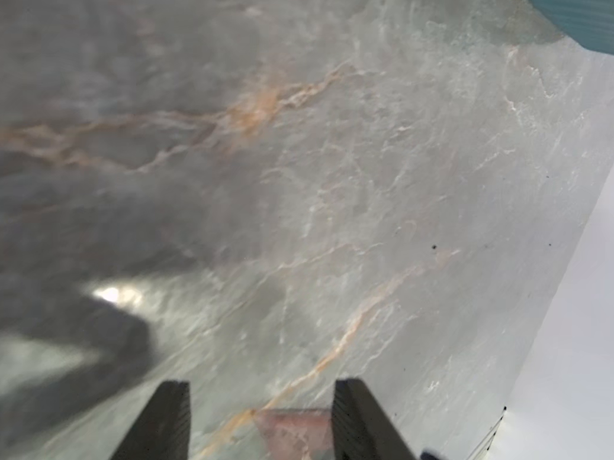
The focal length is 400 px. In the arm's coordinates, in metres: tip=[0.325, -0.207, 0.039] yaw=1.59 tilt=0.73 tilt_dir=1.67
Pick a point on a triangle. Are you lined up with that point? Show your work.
Triangle: at (295, 433)
Going straight down, the gripper lands at: (199, 343)
Error right in the image ≈ 0.041 m
Error up in the image ≈ -0.072 m
Image right, in the arm's axes = (cos(yaw), sin(yaw)) = (cos(1.59), sin(1.59)) = (-0.019, 1.000)
Image up, in the arm's axes = (-sin(yaw), cos(yaw)) = (-1.000, -0.019)
Move = error right * image right + error up * image up = 0.041 * (-0.019, 1.000) + (-0.072) * (-1.000, -0.019) = (0.071, 0.042) m
Goal = tip + move = (0.325, -0.207) + (0.071, 0.042) = (0.396, -0.165) m
Distance to move = sqrt(0.071^2 + 0.042^2) = 0.082 m
Lined up (within 0.02 m)? 0.082 >= 0.02, so no
